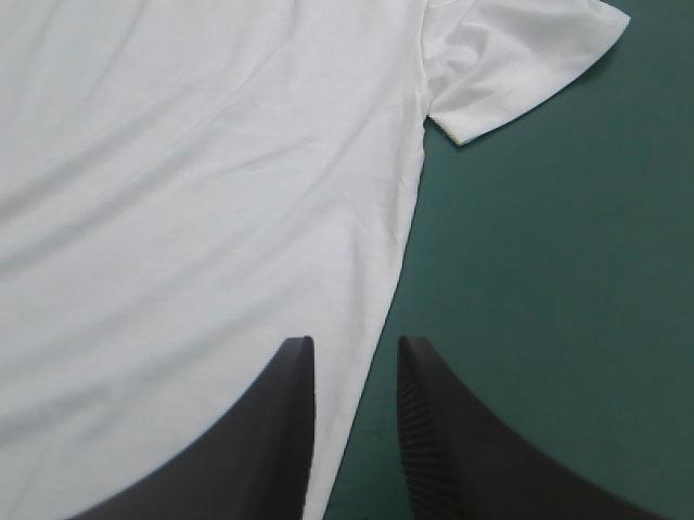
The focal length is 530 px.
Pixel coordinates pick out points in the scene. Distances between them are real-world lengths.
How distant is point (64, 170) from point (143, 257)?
0.090 metres

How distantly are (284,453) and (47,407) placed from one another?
289 millimetres

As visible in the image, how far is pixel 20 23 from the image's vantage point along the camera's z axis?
43.3cm

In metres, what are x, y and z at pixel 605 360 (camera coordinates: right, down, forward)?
(0.139, 0.067, 0.289)

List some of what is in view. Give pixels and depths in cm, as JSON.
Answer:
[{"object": "sleeve", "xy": [521, 65], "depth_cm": 37.8}]

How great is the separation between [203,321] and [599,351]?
224 mm

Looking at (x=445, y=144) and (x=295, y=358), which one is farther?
(x=445, y=144)

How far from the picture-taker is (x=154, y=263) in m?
0.340

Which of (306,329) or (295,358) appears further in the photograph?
(306,329)

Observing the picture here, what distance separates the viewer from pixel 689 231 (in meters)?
0.314

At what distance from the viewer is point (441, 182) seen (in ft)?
1.140

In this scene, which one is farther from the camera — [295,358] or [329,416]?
[329,416]

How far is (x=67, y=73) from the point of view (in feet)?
1.300

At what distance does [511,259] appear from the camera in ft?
1.048

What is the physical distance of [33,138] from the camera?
382 millimetres

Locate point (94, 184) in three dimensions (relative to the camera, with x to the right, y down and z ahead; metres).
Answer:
(-0.166, -0.033, 0.358)

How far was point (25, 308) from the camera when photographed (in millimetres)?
333

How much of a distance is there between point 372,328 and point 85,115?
0.252m
